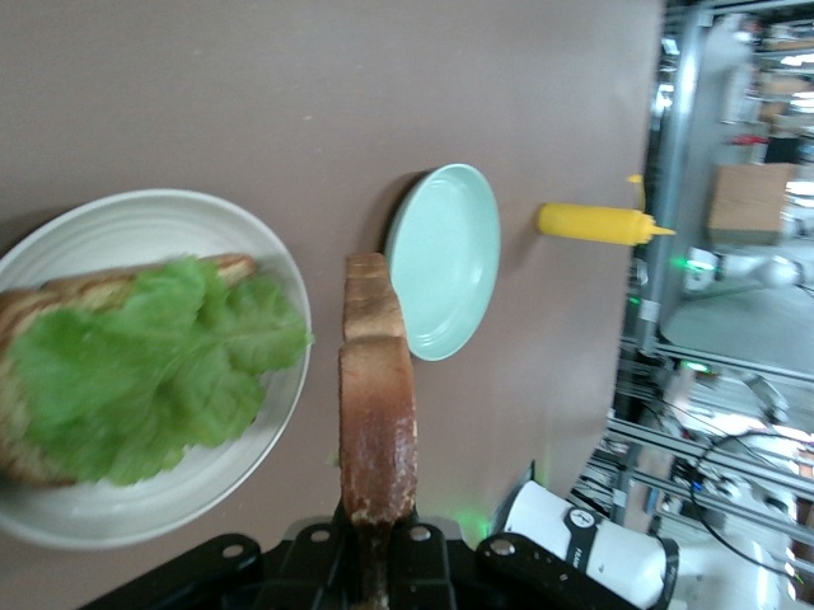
Should a planner that only sees the right half of the picture be able to grasp the ruffled lettuce leaf? Answer: no
To get the ruffled lettuce leaf out of the picture by the shortest sideways route, do I slide it left or right? Answer: left
